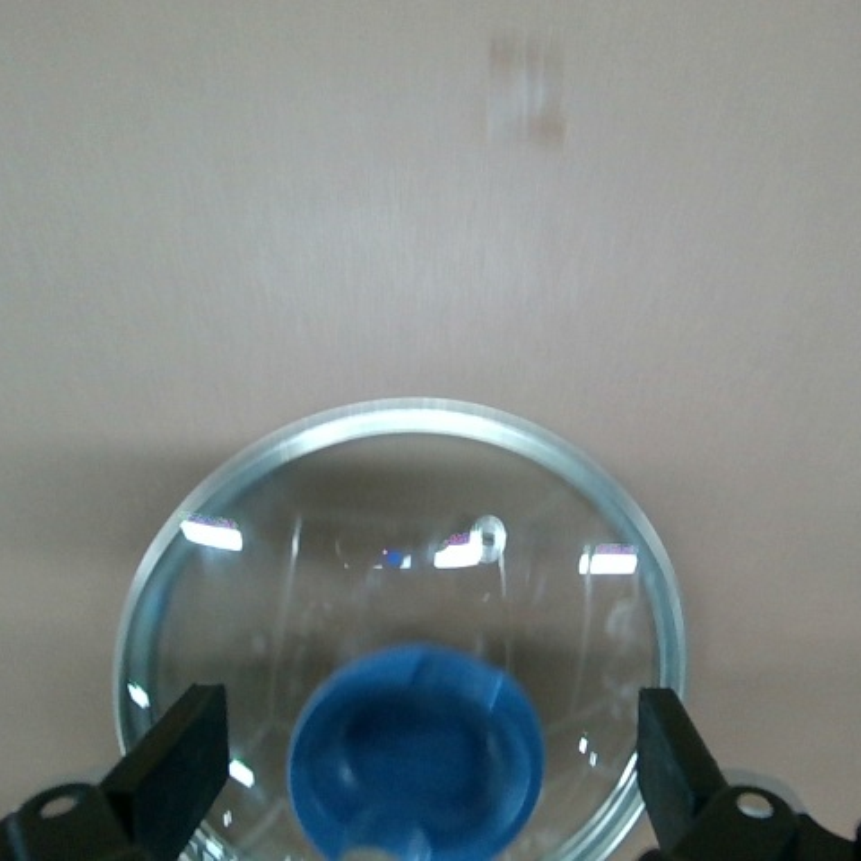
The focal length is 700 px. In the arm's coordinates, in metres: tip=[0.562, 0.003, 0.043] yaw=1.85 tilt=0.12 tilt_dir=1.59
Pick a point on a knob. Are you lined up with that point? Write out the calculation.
Knob: at (417, 750)
Spot straight below the gripper: (432, 674)
Error right in the image ≈ -0.004 m
Error up in the image ≈ -0.019 m
Image right, in the arm's axes = (cos(yaw), sin(yaw)) = (cos(1.85), sin(1.85)) = (-0.276, 0.961)
Image up, in the arm's axes = (-sin(yaw), cos(yaw)) = (-0.961, -0.276)
Move = error right × image right + error up × image up = -0.004 × (-0.276, 0.961) + (-0.019) × (-0.961, -0.276) = (0.019, 0.001) m
Goal = tip + move = (0.562, 0.003) + (0.019, 0.001) = (0.581, 0.004) m
Length of the move = √(0.019² + 0.001²) = 0.019 m
Lined up (within 0.02 m)? 0.019 < 0.02, so yes
